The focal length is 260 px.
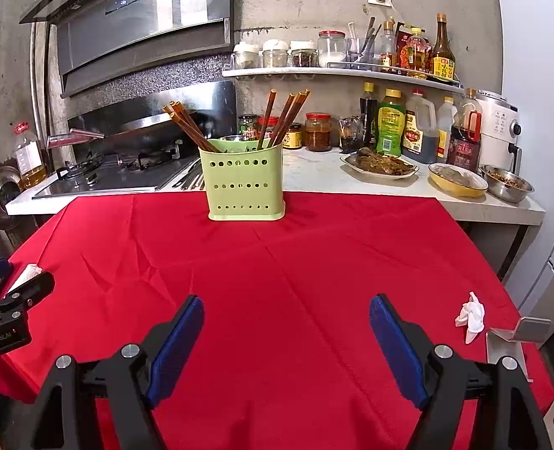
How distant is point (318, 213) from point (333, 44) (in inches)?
22.91

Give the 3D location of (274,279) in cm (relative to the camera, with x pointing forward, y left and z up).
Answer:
(33.4, 0.4, -7.1)

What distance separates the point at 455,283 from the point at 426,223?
6.40 inches

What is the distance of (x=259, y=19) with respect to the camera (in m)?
0.696

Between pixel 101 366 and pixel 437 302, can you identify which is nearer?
pixel 101 366

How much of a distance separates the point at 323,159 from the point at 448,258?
529 mm

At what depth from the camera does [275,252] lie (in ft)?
1.256

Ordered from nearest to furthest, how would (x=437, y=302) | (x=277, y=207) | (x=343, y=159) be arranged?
(x=437, y=302) → (x=277, y=207) → (x=343, y=159)

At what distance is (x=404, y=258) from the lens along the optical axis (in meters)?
0.356

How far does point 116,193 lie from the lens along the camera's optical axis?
2.025 feet

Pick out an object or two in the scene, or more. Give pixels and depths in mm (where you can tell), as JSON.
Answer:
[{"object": "crumpled tissue", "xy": [471, 315], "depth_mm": 221}, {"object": "pale green perforated utensil holder", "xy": [246, 184], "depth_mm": 431}, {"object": "red tablecloth", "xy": [282, 272], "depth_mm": 346}, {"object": "metal stand", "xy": [512, 334]}]

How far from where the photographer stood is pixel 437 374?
0.058 meters

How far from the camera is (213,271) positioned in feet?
1.145

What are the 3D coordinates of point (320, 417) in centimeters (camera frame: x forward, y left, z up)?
(17.7, -3.7, -16.8)

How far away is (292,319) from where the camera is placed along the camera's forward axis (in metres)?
0.277

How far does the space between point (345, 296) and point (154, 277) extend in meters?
0.265

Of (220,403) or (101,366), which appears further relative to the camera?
(220,403)

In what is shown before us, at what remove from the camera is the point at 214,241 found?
41.0 cm
